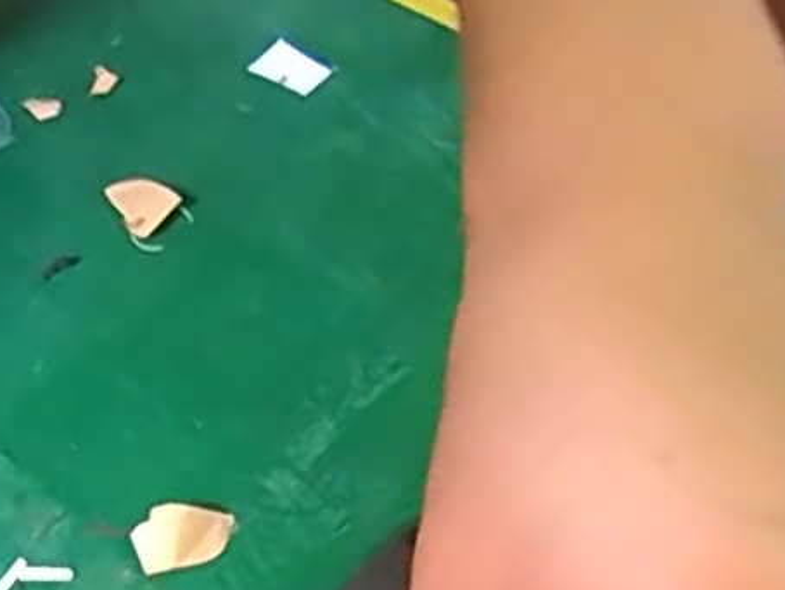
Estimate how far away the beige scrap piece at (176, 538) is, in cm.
108.2
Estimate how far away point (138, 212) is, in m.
1.367
